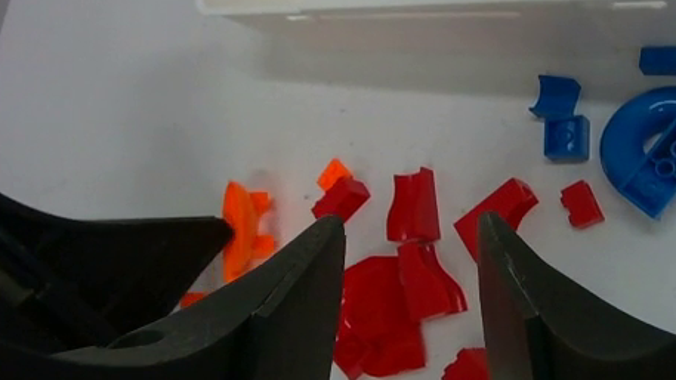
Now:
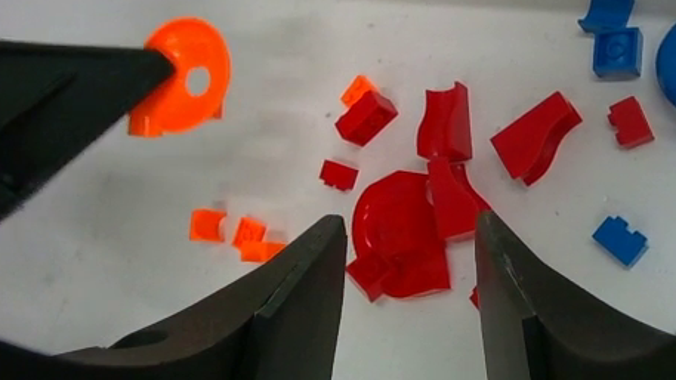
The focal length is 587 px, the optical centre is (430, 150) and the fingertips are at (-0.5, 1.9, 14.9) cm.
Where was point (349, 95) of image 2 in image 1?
[325, 178]
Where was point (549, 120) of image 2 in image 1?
[508, 203]
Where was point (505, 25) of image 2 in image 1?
[463, 111]
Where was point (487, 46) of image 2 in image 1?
[448, 131]
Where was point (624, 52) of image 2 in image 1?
[572, 138]
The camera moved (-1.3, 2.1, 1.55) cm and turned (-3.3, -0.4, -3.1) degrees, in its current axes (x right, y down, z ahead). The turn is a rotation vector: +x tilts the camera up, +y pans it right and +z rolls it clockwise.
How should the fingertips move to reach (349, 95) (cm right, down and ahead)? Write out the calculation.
Same point in image 1: (325, 178)
Lens distortion: small
Without the rotation = (325, 178) rotated by (3.3, 0.4, 3.1) degrees = (329, 139)
Parallax in y = 139 - 95 = 44 px
Pixels from centre = 139 - 150 = -11 px
Depth = (focal length · move down - pixels from centre · move ahead) / parallax = (587 · 2.1 - (-11) · 1.55) / 44 = (1232.7 - (-17.05)) / 44 = 1249.75 / 44 = 28.4 cm
Right of the camera = (x - centre x) · depth / focal length = (349 - 430) · 28.4 / 587 = -3.9 cm
Down from the camera = (y - centre y) · depth / focal length = (95 - 150) · 28.4 / 587 = -2.7 cm
Offset = (right, down, depth) - fingertips = (-3.9, -2.7, 28.4) - (-0.5, 1.9, 14.9) = (-3.4, -4.6, 13.5) cm
Between the fingers? no
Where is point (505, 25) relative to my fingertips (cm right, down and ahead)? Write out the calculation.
Same point in image 1: (463, 111)
Lens distortion: small
Without the rotation = (463, 111) rotated by (3.3, 0.4, 3.1) degrees = (470, 79)
Parallax in y = 79 - 25 = 54 px
Pixels from centre = 79 - 150 = -71 px
Depth = (focal length · move down - pixels from centre · move ahead) / parallax = (587 · 2.1 - (-71) · 1.55) / 54 = (1232.7 - (-110.05)) / 54 = 1342.75 / 54 = 24.9 cm
Right of the camera = (x - centre x) · depth / focal length = (505 - 430) · 24.9 / 587 = 3.2 cm
Down from the camera = (y - centre y) · depth / focal length = (25 - 150) · 24.9 / 587 = -5.3 cm
Offset = (right, down, depth) - fingertips = (3.2, -5.3, 24.9) - (-0.5, 1.9, 14.9) = (3.7, -7.2, 10.0) cm
Between the fingers? no
